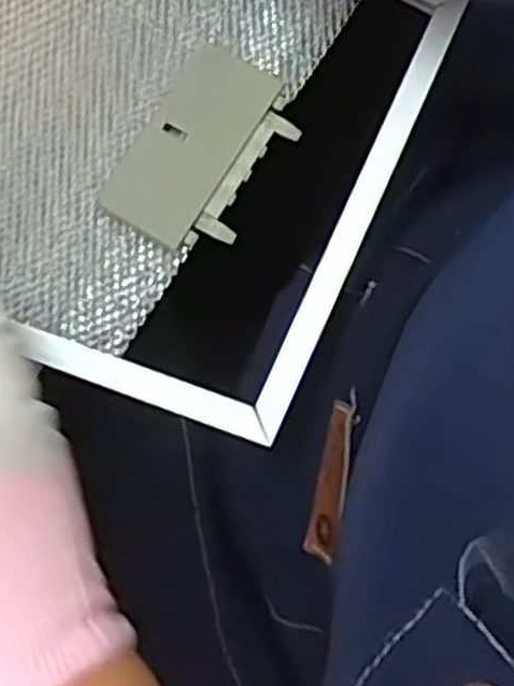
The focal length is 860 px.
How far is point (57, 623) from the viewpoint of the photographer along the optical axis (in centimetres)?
25.4

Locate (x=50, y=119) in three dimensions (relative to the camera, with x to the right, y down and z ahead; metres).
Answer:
(-0.090, -0.097, 0.368)

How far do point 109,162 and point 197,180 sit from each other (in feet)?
0.132

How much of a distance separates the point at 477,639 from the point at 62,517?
0.459 ft

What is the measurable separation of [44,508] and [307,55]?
21.1 centimetres

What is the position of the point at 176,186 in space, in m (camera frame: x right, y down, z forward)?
(-0.033, -0.065, 0.353)

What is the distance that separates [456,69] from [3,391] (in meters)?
0.277

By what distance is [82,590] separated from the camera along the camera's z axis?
0.262 m

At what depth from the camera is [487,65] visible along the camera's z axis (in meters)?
0.423

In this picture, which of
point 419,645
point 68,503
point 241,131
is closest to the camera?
point 419,645

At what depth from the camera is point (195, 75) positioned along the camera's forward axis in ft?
1.167

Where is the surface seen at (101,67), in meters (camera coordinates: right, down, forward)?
(-0.068, -0.121, 0.369)

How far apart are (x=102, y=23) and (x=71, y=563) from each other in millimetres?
229

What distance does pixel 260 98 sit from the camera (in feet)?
1.159

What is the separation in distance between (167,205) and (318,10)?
0.363 ft

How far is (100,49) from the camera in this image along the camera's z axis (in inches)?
14.55

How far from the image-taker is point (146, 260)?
35.5cm

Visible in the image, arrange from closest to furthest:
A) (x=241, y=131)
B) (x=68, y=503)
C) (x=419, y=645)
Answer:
(x=419, y=645)
(x=68, y=503)
(x=241, y=131)

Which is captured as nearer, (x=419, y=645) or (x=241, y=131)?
(x=419, y=645)

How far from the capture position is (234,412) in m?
0.333

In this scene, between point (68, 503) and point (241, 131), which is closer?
point (68, 503)

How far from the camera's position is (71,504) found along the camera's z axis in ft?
0.921
